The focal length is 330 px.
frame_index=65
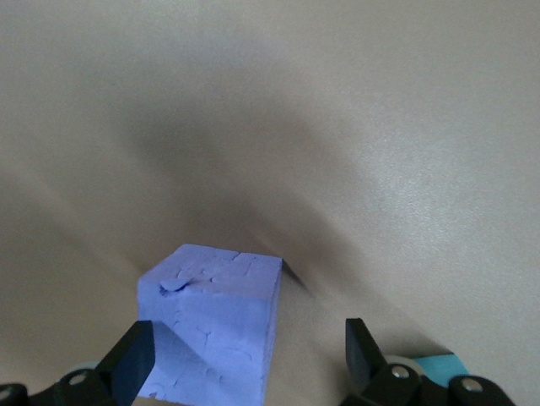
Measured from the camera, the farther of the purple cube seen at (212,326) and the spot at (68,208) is the spot at (68,208).
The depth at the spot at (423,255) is 18.4 cm.
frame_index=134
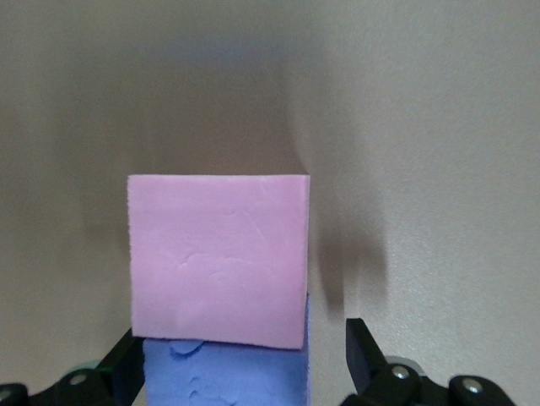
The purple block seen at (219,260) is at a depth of 10.9 cm.
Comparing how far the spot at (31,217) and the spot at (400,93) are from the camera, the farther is the spot at (31,217).
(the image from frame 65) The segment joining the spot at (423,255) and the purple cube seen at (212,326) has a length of 12.3 cm.
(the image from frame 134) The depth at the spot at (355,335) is 13.2 cm.
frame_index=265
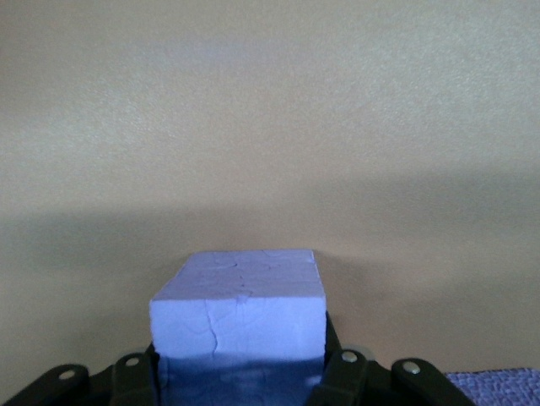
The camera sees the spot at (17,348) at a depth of 18.1 cm.
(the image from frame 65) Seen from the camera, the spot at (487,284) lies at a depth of 18.2 cm.
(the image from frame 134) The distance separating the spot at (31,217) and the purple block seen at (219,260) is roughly 14.6 cm.
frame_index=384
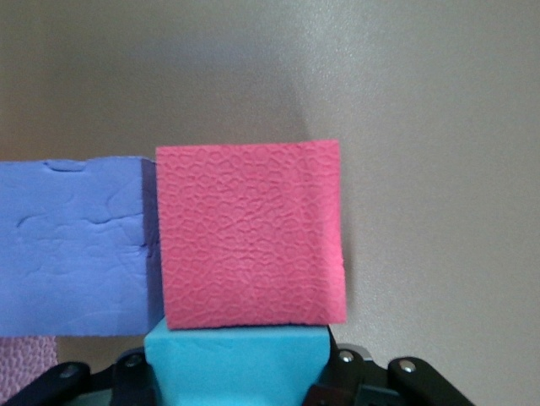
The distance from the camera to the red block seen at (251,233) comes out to 11.1 cm.
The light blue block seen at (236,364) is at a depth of 9.9 cm.
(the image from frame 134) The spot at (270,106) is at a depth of 16.3 cm.
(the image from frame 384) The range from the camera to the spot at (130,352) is 11.6 cm.
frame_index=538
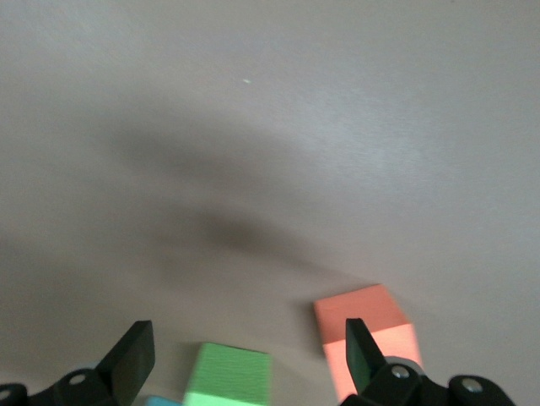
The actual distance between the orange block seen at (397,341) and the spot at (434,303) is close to 8.8 cm.
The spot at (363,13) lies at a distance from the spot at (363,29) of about 1.1 cm.
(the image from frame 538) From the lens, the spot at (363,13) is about 23.2 cm away.
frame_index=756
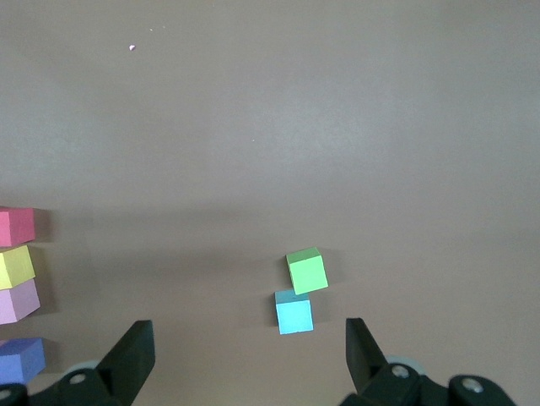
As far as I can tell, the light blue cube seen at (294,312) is 58.7 cm from the camera.
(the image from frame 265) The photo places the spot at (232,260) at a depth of 15.2 cm.
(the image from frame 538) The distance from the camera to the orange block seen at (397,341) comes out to 20.7 cm.
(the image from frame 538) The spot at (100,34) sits 24.1 cm from the camera.
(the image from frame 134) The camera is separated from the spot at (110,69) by 17.4 cm.
